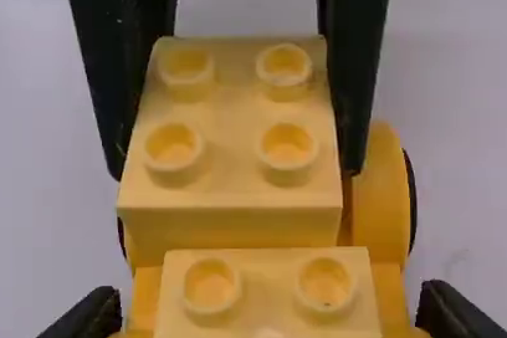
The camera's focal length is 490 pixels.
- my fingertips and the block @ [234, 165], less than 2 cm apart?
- No.
